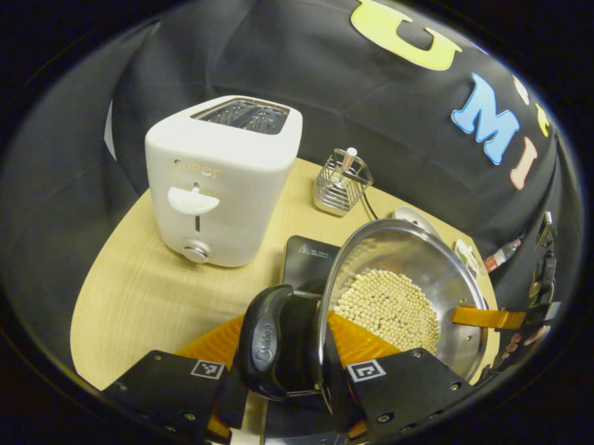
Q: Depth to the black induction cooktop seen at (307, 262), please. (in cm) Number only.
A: 22.4
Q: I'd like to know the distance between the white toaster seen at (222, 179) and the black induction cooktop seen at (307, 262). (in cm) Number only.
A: 14.3
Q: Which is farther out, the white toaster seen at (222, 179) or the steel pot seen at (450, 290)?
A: steel pot
